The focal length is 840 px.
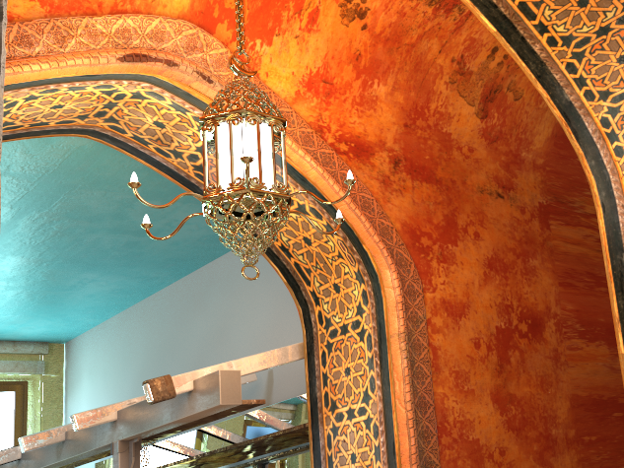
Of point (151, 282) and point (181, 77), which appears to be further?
point (151, 282)

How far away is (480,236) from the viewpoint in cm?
735

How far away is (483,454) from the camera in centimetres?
659

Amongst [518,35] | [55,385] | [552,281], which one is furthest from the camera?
[55,385]

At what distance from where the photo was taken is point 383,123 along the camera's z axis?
23.1 feet

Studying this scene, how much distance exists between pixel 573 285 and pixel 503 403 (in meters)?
1.66

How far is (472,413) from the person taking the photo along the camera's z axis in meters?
6.66

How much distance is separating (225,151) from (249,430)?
4.72 metres

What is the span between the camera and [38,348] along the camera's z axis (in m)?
13.1

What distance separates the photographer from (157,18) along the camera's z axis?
19.5 feet

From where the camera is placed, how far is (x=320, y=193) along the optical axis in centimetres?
659

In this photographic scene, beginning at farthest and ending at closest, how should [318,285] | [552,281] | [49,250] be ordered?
[49,250], [552,281], [318,285]

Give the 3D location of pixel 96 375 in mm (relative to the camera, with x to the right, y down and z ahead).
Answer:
(-2691, 1897, 12350)

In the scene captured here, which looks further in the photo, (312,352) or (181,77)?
(312,352)

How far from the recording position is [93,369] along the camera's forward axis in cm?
1245

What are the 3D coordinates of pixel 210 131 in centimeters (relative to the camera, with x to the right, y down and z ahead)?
(-52, -55, 497)

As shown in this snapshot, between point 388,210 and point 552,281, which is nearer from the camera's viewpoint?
point 388,210

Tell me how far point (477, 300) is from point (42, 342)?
7.86 m

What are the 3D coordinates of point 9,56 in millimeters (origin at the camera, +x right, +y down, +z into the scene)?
(-1636, -988, 5514)

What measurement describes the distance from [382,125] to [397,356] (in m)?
1.92

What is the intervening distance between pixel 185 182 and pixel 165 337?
162 inches

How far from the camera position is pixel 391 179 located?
22.8 ft

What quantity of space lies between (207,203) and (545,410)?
150 inches
